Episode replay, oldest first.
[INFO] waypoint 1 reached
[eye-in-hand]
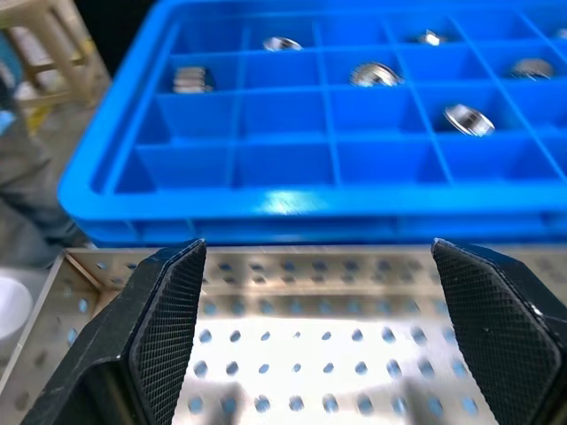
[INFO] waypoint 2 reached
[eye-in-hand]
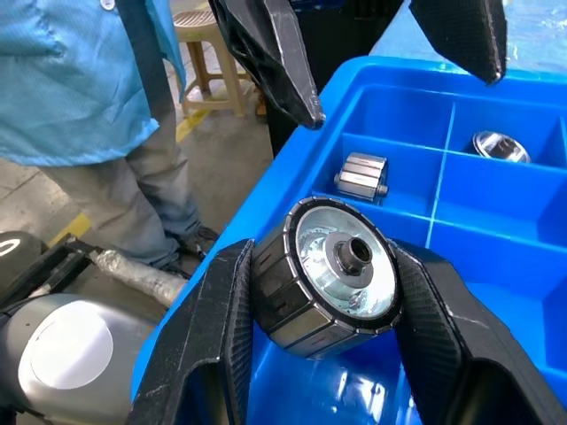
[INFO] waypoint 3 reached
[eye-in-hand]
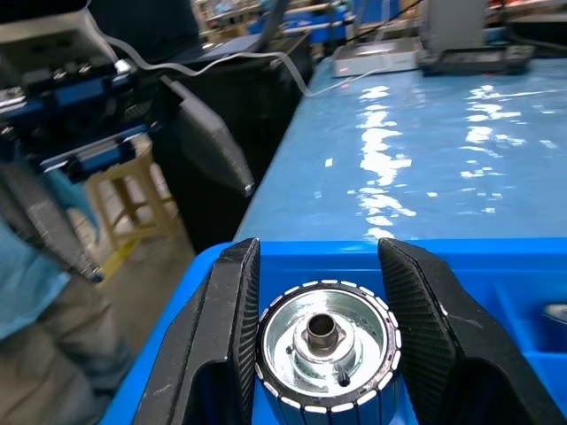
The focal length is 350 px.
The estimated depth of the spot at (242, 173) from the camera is 16 cm.
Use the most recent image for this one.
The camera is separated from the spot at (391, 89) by 66 cm.
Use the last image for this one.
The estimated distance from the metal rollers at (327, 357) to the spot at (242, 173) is 10 cm.
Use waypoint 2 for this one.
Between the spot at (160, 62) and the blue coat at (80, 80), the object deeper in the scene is the spot at (160, 62).
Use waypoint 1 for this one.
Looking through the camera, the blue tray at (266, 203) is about 14 cm away.
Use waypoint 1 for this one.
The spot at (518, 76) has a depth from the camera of 23 cm.
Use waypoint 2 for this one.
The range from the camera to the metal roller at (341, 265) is 8 cm.
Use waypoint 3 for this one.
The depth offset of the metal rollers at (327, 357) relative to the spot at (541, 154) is -29 cm.
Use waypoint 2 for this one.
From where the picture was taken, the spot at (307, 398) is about 13 cm away.
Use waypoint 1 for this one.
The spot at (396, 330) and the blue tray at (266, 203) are 9 cm apart.
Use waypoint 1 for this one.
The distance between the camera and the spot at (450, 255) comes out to 9 cm.
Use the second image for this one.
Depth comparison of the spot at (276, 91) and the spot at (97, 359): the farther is the spot at (97, 359).
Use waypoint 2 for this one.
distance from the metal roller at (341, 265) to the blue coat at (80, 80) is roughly 54 cm
